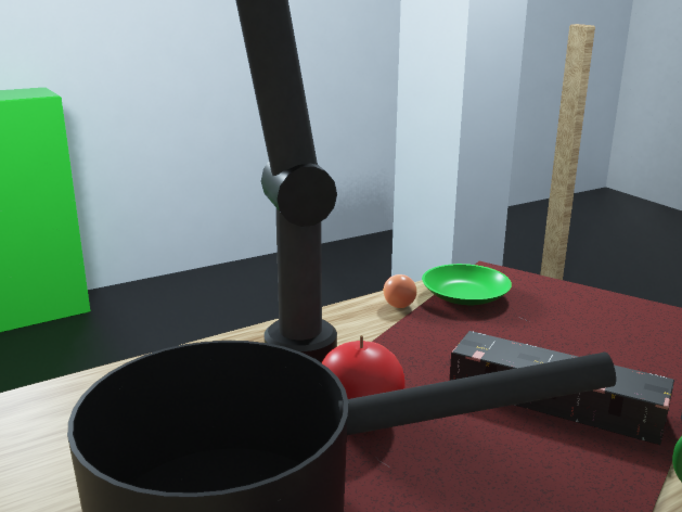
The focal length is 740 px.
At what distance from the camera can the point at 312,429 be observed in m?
0.53

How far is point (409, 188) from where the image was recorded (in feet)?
7.28

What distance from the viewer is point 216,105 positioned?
2.90m

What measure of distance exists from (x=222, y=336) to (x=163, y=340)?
1.82 metres

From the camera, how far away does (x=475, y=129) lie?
2.00 m

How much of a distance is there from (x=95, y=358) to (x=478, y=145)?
1375 millimetres

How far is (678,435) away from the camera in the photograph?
0.59 m

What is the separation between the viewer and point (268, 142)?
0.61 meters

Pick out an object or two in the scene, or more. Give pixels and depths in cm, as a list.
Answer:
- box [595, 409]: 59.4 cm
- ball [400, 291]: 79.0 cm

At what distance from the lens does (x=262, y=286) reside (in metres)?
2.91

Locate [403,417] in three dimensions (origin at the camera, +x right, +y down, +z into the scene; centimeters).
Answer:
(3.9, 10.0, 45.5)

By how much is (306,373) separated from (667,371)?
36.9 cm

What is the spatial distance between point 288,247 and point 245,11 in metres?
0.20

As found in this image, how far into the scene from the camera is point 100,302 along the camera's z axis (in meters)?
2.77

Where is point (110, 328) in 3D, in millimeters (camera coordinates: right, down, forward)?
(-806, 251, 2574)
